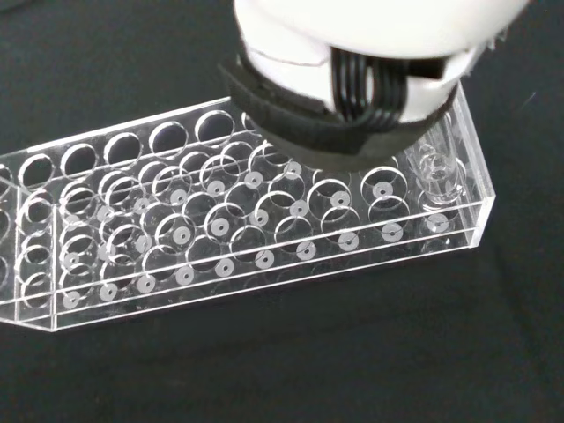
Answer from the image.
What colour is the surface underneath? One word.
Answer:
Black
how far apart the surface at (188, 349) and the rack located at (220, 229)
Answer:
6.9cm
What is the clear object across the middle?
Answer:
It is a clear plastic test tube rack.
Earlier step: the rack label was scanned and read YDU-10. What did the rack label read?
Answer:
YDU-10
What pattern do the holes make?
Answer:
The round holes are arranged in neat rows.
